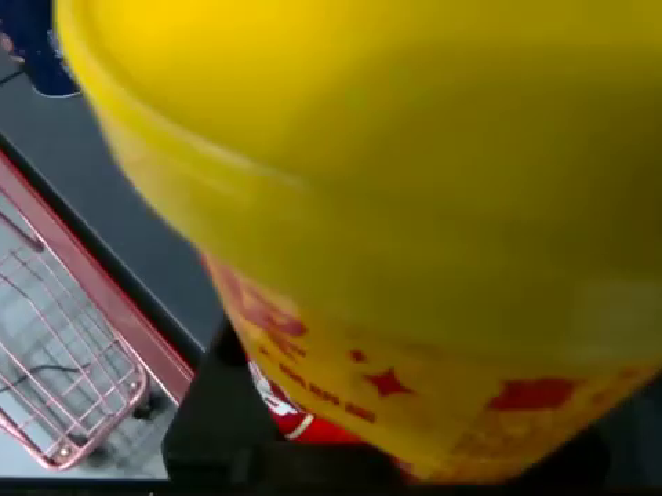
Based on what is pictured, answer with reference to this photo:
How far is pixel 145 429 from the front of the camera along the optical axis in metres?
1.170

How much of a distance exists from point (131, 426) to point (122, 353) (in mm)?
198

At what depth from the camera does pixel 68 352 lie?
1280 mm

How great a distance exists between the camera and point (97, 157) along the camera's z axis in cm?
33.1

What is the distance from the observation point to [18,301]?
4.412 ft

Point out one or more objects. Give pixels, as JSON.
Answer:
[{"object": "yellow lid", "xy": [435, 164]}]

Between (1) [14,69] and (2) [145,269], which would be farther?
(1) [14,69]

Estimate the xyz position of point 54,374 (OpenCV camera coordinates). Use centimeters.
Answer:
(-77.9, 35.6, 125.9)

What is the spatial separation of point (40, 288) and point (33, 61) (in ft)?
4.133

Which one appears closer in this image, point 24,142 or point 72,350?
point 24,142

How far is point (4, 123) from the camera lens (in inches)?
13.94

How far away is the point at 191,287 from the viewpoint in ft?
0.877

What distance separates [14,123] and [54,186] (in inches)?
3.46

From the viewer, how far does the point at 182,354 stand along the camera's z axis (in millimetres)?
247

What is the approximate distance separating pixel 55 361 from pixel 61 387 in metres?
0.080

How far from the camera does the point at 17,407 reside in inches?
47.82

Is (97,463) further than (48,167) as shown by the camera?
Yes

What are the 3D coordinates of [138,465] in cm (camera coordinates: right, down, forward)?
(-48.4, 54.7, 112.9)
